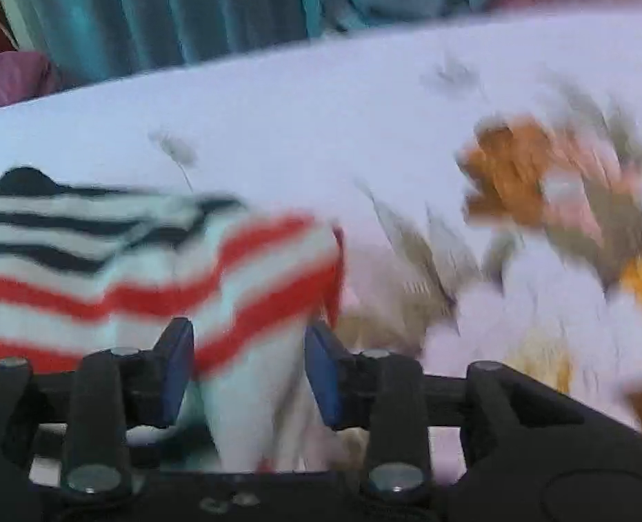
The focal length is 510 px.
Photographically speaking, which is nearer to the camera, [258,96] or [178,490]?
[178,490]

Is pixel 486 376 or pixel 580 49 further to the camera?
pixel 580 49

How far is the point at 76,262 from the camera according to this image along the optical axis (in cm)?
22.1

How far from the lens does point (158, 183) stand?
34.2 centimetres

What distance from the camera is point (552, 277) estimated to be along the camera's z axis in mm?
252

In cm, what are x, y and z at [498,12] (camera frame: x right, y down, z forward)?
(50.2, -64.9, 120.9)

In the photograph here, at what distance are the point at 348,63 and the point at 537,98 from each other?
0.552ft

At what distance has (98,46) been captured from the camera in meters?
1.35

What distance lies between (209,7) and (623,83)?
125.9 cm

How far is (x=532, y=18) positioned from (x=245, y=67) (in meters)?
0.30

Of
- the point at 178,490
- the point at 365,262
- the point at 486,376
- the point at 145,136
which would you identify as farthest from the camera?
the point at 145,136

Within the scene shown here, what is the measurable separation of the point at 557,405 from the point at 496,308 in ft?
0.56

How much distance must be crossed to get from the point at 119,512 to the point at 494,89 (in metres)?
0.40

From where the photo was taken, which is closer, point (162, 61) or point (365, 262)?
point (365, 262)

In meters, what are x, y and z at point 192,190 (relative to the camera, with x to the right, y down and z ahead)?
(-0.085, -0.047, 0.332)

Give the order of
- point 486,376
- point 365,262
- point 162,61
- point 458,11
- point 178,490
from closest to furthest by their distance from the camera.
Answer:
1. point 178,490
2. point 486,376
3. point 365,262
4. point 458,11
5. point 162,61

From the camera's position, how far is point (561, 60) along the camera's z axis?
39.4 cm

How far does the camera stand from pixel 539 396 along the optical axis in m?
0.08

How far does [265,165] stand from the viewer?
344 millimetres

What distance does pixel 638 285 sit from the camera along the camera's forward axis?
238mm

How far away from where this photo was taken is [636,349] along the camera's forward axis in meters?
0.21

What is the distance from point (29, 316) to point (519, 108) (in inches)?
13.70

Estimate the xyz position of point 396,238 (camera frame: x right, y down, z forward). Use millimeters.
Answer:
(42, -12, 286)
